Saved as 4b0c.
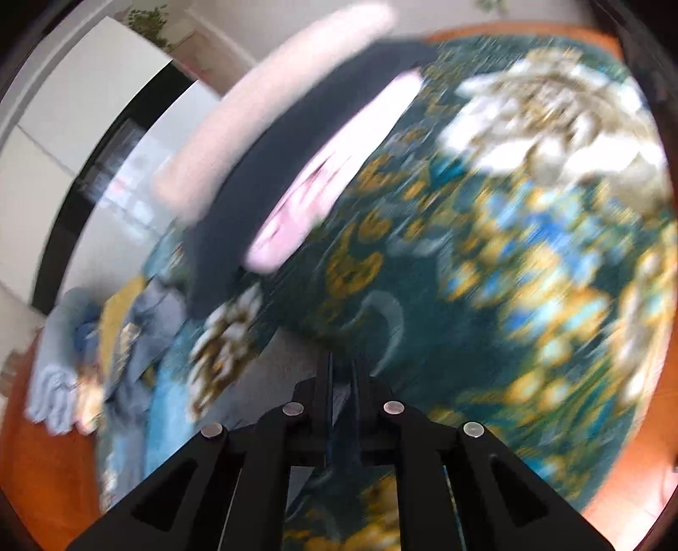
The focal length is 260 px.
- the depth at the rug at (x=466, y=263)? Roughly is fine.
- Roughly 12 cm
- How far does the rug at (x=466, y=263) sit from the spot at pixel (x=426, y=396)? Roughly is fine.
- Roughly 7 cm
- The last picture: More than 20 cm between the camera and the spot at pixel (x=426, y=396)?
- Nope
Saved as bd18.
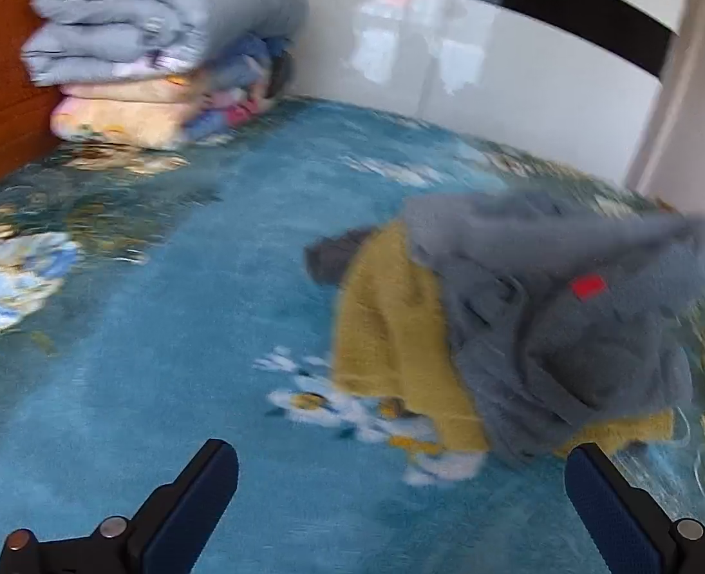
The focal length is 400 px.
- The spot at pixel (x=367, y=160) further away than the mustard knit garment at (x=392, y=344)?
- Yep
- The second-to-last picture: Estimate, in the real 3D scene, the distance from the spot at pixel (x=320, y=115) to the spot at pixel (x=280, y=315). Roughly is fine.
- Roughly 16 cm
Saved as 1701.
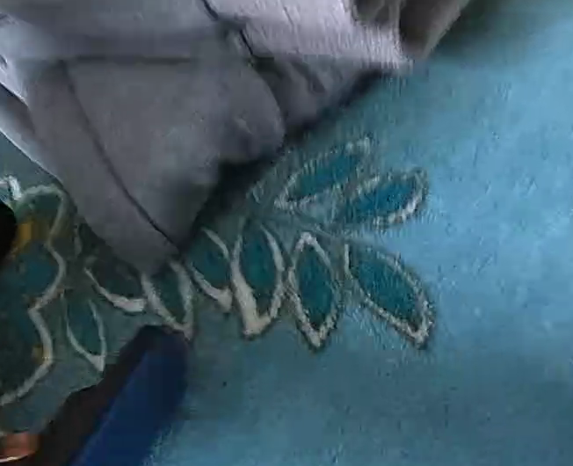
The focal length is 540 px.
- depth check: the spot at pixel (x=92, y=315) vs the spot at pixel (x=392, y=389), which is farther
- The spot at pixel (x=92, y=315)
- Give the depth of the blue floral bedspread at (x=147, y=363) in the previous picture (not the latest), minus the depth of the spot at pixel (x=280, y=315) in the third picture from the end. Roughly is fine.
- 10 cm
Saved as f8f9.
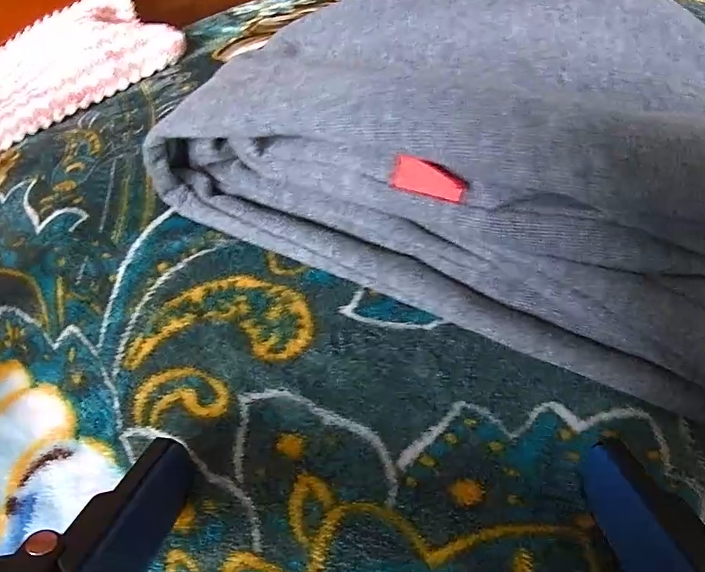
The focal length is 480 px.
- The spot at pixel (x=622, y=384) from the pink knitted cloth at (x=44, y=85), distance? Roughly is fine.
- Roughly 38 cm
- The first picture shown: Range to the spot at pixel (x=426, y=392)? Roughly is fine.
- Roughly 11 cm
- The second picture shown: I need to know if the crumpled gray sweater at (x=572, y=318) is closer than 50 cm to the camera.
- Yep
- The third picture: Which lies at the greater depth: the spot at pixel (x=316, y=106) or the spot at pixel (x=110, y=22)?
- The spot at pixel (x=316, y=106)
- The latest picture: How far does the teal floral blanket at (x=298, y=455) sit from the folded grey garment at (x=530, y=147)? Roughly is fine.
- Roughly 9 cm
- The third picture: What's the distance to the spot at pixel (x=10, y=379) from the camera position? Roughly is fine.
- Roughly 12 cm
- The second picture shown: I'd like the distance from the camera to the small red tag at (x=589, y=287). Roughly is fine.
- Roughly 19 cm
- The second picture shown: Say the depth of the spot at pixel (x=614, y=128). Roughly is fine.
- Roughly 136 cm
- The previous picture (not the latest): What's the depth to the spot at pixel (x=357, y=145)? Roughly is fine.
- Roughly 13 cm
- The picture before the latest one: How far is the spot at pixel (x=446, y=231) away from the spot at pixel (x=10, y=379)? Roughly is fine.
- Roughly 11 cm
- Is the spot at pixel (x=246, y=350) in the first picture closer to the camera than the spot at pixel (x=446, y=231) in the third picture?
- Nope
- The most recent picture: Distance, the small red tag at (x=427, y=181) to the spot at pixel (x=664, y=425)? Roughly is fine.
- Roughly 9 cm
